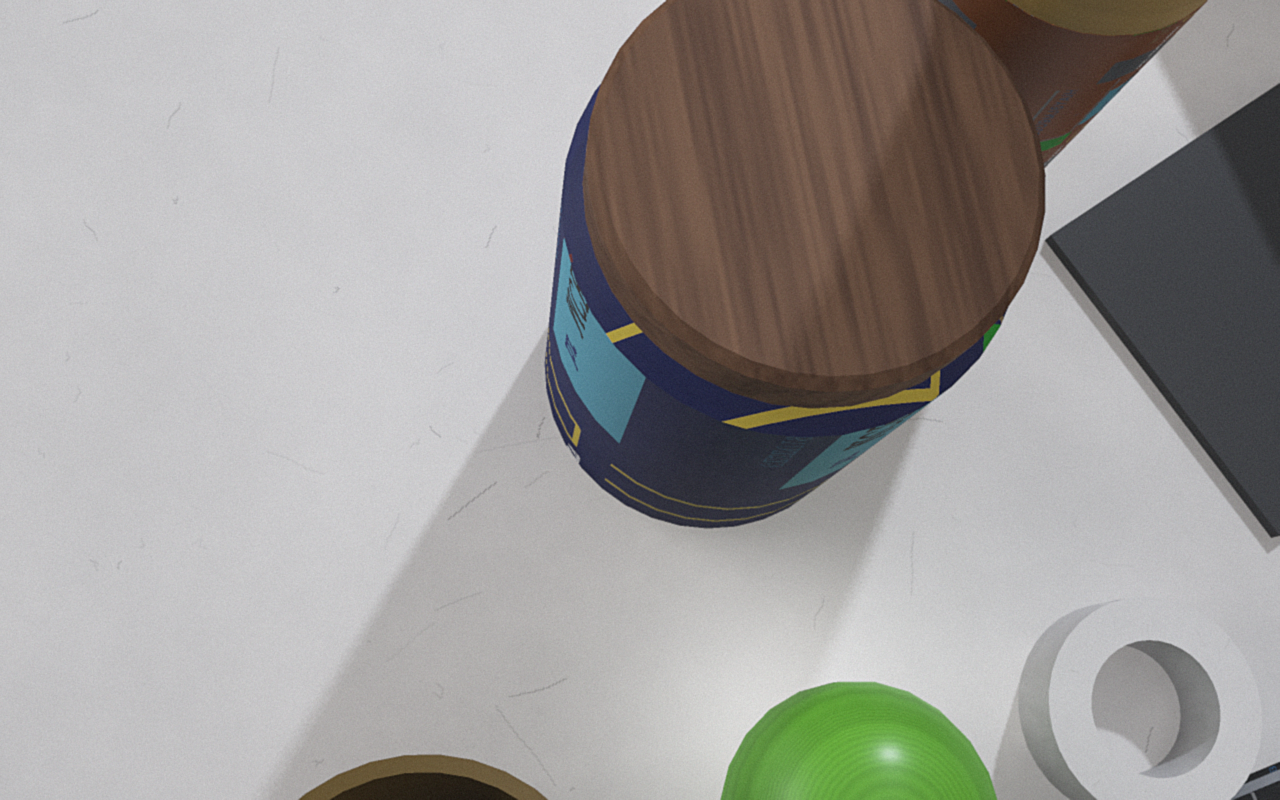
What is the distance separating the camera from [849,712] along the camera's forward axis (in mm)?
271

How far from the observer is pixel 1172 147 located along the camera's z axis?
364 millimetres

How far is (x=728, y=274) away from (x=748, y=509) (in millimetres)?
103

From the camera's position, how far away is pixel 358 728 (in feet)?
1.001

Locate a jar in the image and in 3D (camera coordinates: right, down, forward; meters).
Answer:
(781, 245), at (0.022, -0.024, 0.202)

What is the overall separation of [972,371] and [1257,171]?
10.3 centimetres

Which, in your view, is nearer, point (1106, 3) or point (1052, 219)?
point (1106, 3)

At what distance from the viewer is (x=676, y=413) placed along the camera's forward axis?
8.75 inches

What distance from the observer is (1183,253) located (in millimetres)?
352

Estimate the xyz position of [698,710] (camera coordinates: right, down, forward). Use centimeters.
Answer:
(1.4, 7.6, 31.4)

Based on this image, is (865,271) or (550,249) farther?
(550,249)

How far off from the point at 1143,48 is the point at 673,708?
0.181 metres

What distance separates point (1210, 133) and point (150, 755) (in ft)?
1.058

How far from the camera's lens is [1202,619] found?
0.312m

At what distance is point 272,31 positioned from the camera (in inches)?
13.61

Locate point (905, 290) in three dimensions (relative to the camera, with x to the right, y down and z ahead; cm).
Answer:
(4.2, -1.7, 20.2)

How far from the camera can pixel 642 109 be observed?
205 mm

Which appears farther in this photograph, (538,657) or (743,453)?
(538,657)
